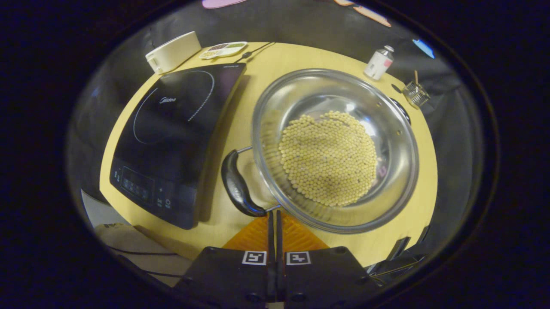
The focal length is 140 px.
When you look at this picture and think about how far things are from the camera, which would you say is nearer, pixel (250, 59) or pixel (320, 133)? pixel (320, 133)
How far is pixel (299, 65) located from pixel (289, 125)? ~26.3 centimeters
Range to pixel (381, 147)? ~20.8 centimeters
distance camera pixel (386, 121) ~19.6 centimeters
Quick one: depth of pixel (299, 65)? ~30.9 centimeters
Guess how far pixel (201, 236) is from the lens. ~17.1 centimeters
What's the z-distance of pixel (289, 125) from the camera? ~21.7 centimeters
